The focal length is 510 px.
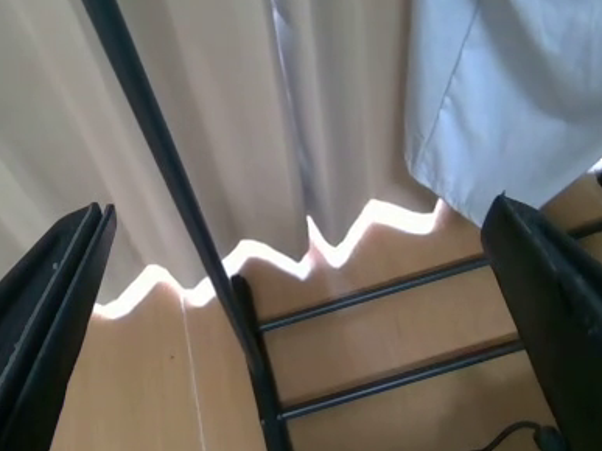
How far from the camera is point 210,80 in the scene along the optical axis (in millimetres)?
611

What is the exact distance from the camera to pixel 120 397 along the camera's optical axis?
867 mm

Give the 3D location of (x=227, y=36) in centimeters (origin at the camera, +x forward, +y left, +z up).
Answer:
(57.2, 8.4, 21.5)

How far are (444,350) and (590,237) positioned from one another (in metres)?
0.363

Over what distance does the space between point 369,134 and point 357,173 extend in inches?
2.99

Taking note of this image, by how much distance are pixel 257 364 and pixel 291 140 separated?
360 millimetres

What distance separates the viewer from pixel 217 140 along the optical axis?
0.686m

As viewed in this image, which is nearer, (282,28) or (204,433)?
(282,28)

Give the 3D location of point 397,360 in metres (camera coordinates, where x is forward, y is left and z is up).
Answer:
(0.861, -0.162, -0.228)

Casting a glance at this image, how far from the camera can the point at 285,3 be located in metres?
0.565

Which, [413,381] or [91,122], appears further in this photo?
[413,381]

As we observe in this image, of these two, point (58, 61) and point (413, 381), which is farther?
point (413, 381)

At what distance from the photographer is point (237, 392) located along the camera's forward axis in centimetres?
84.1

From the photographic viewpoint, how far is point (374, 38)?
63.3 centimetres

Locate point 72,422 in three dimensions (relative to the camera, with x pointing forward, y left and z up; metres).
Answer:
(0.856, 0.408, -0.352)

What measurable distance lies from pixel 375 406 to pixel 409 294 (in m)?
0.214

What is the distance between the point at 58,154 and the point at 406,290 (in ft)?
2.043

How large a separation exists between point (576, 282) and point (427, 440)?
0.741 m

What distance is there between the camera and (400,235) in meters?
0.989

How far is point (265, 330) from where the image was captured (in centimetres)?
91.4

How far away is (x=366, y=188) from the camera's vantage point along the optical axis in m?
0.856
